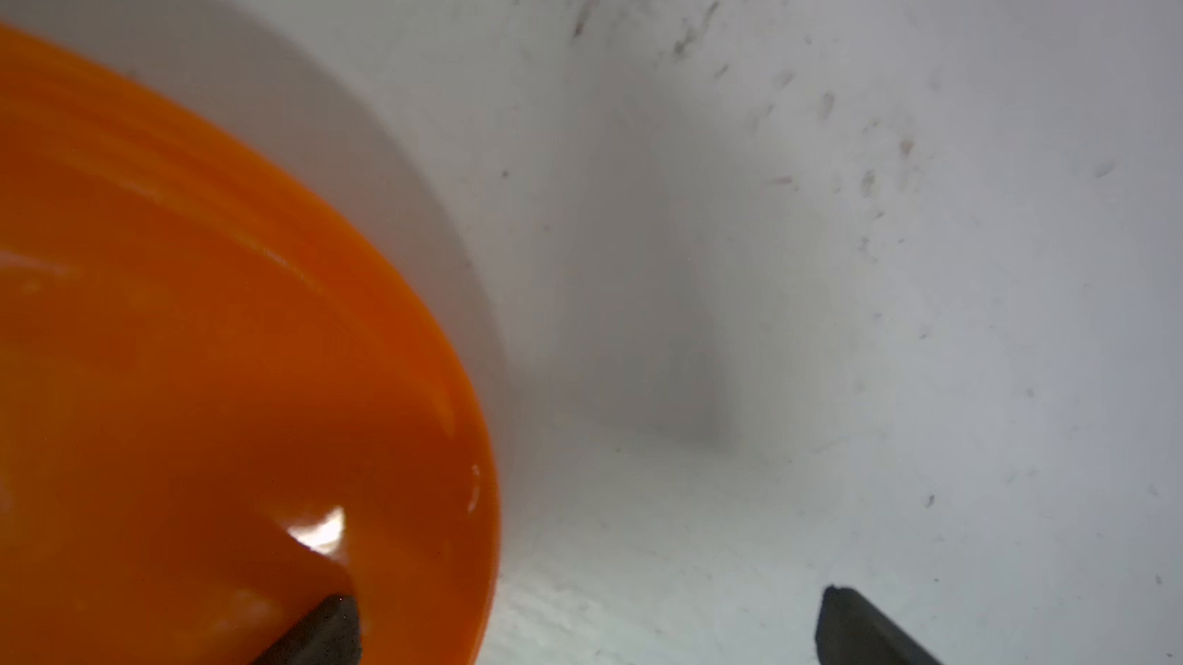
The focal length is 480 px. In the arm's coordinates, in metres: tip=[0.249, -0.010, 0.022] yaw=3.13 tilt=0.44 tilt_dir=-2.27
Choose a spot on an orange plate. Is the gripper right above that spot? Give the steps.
Orange plate: pixel (195, 381)
Where the gripper would land: (565, 568)
Offset right in the picture ≈ -0.066 m
Offset up in the picture ≈ 0.046 m
Picture right, in the arm's axes = (cos(yaw), sin(yaw)) = (cos(3.13), sin(3.13)) = (-1.000, 0.012)
Picture up, in the arm's axes = (-sin(yaw), cos(yaw)) = (-0.012, -1.000)
Move = offset right × picture right + offset up × picture up = -0.066 × (-1.000, 0.012) + 0.046 × (-0.012, -1.000) = (0.065, -0.047) m
Goal = tip + move = (0.249, -0.010) + (0.065, -0.047) = (0.314, -0.057) m
Length of the move = √(0.065² + (-0.047)²) = 0.080 m
Lined up (within 0.02 m)? 0.080 ≥ 0.02, so no
